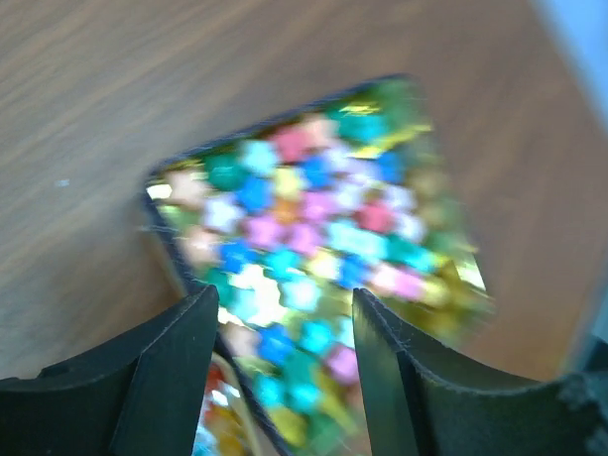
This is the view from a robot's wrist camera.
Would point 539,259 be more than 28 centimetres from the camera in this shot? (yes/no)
yes
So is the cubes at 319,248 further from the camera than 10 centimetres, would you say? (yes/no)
yes
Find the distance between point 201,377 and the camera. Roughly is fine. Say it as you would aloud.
twelve centimetres
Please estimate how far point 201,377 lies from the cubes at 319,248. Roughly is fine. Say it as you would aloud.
fourteen centimetres
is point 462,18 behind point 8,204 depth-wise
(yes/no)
yes
